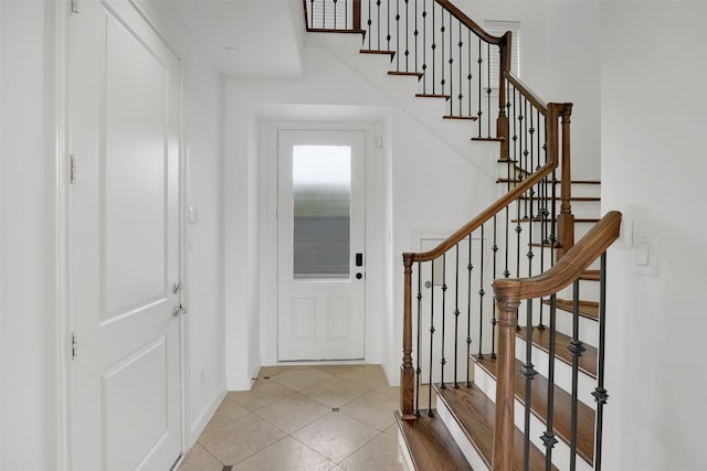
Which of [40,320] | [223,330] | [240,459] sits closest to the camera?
[40,320]

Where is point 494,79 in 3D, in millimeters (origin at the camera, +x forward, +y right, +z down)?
(4133, 1581, -1749)

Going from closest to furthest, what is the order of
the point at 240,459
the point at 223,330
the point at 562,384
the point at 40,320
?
1. the point at 40,320
2. the point at 562,384
3. the point at 240,459
4. the point at 223,330

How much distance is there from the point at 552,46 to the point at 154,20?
3983 millimetres

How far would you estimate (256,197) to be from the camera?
3482 millimetres

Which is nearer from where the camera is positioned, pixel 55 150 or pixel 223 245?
pixel 55 150

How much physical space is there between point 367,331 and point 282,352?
2.85 ft

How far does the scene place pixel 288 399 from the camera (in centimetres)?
289

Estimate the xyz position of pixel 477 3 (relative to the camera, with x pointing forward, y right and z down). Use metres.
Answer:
(3.96, 1.34, -2.49)

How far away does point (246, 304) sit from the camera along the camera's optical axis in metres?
3.07

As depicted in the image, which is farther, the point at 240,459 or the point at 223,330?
the point at 223,330

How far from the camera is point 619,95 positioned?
1.14 m

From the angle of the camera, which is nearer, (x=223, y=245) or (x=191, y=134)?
(x=191, y=134)

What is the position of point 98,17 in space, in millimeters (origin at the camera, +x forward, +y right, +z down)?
(1390, -961, -826)

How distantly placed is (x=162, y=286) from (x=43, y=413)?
849 millimetres

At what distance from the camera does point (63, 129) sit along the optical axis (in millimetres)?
1200

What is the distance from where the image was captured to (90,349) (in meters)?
1.35

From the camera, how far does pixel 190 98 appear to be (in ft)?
7.59

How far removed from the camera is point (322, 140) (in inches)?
144

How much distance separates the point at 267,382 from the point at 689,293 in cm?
303

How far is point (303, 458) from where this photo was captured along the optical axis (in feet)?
7.06

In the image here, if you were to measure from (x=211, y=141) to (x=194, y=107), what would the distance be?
346mm

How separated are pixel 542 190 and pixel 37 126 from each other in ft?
8.57
